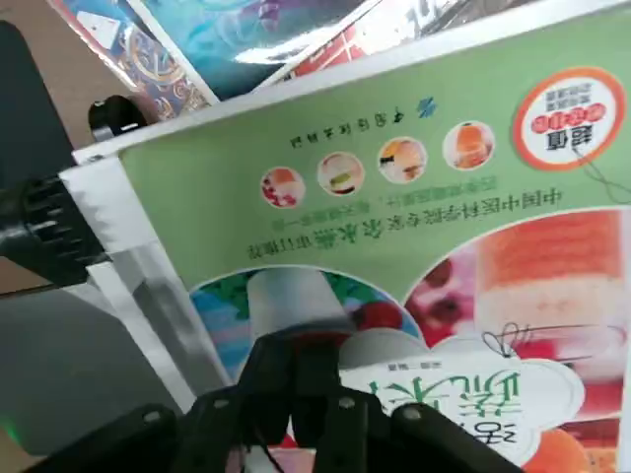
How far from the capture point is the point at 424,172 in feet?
0.426

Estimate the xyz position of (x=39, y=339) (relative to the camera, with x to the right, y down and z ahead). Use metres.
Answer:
(-0.266, 0.095, 0.361)

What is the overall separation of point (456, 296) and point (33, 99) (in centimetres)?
30.3

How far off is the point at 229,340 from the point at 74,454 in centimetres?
9.4

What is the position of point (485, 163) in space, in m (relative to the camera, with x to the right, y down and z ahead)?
(0.056, -0.026, 0.127)

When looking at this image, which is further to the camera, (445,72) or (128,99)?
(128,99)

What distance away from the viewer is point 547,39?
11.0cm

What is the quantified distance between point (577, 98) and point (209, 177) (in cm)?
12.2

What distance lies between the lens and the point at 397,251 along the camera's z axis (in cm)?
14.4

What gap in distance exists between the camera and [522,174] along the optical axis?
0.127 meters

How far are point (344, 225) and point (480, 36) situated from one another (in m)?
0.076

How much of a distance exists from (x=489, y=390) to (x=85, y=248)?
0.187m

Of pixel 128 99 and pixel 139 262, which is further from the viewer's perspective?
pixel 128 99

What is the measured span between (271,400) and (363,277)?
62 millimetres

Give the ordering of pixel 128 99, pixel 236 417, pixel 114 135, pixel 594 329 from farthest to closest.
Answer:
pixel 128 99
pixel 114 135
pixel 594 329
pixel 236 417

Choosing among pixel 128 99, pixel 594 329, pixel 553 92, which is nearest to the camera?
pixel 553 92

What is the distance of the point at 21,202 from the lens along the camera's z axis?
146 mm

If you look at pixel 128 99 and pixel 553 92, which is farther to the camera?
pixel 128 99

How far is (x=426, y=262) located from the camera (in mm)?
146

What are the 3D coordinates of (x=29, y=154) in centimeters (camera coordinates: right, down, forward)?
(-21.6, -6.5, 28.2)

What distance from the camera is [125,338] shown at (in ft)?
1.148

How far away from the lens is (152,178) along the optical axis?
0.139 meters

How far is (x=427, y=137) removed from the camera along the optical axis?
0.409 ft
